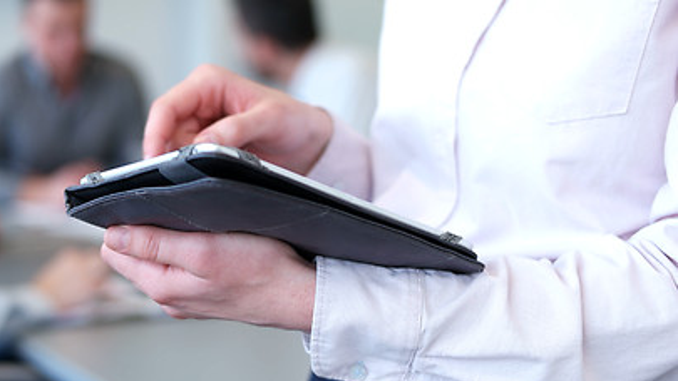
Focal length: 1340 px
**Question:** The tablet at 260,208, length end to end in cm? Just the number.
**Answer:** 23.0

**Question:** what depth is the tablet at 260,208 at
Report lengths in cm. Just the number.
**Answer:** 73.9

